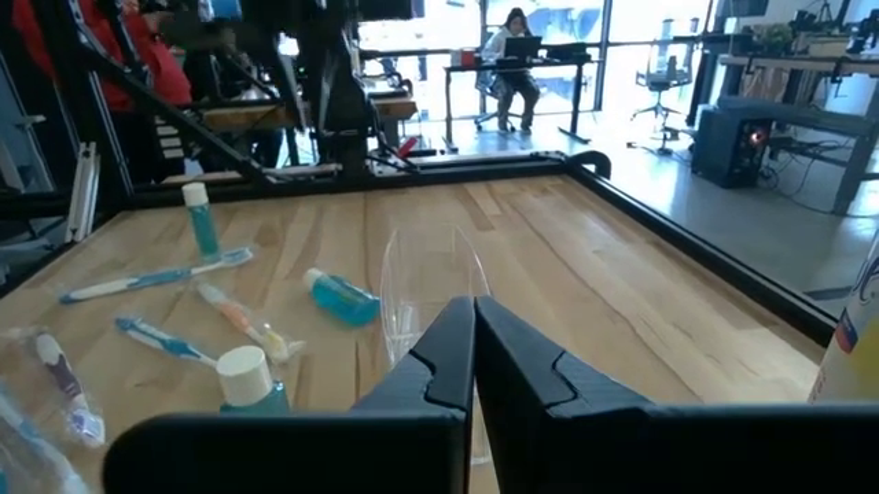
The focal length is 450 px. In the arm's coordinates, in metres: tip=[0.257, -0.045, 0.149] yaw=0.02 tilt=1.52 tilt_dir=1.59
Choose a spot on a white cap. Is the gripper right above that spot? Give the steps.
White cap: pixel (242, 365)
Spot straight below the gripper: below the image
Offset right in the image ≈ -0.107 m
Offset up in the image ≈ 0.076 m
Image right, in the arm's axes = (cos(yaw), sin(yaw)) = (cos(0.02), sin(0.02)) = (1.000, 0.020)
Image up, in the arm's axes = (-sin(yaw), cos(yaw)) = (-0.020, 1.000)
Move = offset right × image right + offset up × image up = -0.107 × (1.000, 0.020) + 0.076 × (-0.020, 1.000) = (-0.109, 0.074) m
Target = tip + move = (0.257, -0.045) + (-0.109, 0.074) = (0.148, 0.029) m
Distance to move = √((-0.109)² + 0.074²) = 0.132 m
Lined up (within 0.02 m)? 0.132 ≥ 0.02, so no
